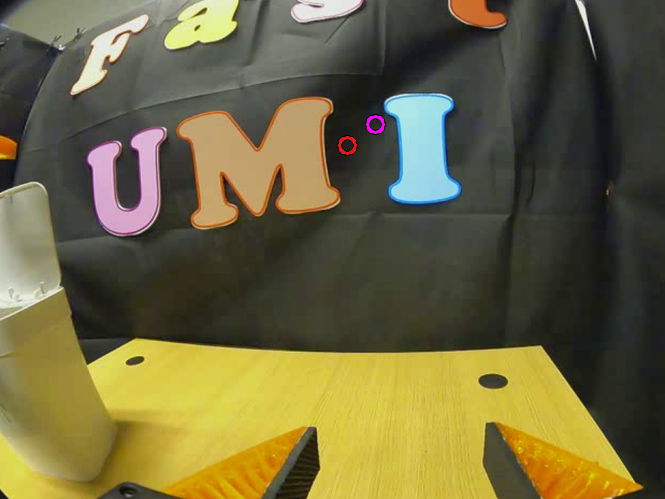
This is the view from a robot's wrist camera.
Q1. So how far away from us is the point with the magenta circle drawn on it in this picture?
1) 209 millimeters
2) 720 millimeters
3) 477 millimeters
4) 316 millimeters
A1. 2

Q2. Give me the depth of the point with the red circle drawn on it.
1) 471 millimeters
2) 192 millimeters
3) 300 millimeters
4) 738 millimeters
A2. 4

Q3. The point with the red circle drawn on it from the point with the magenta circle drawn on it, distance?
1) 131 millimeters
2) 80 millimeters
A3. 2

